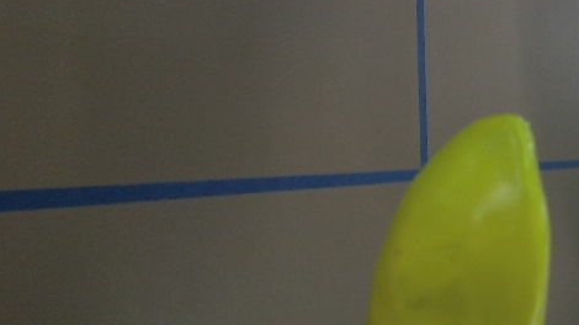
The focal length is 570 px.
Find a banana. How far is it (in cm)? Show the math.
Location: (456, 314)
Endpoints: (379, 259), (547, 285)
Size in the image = √((547 − 379)² + (285 − 259)²) = 170 px
True size ≈ 4.1 cm
Depth = focal length × true size ÷ size in the image = 570 × 4.1 ÷ 170 = 13.7 cm
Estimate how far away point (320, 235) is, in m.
0.41
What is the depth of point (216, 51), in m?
0.35
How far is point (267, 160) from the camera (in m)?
0.38
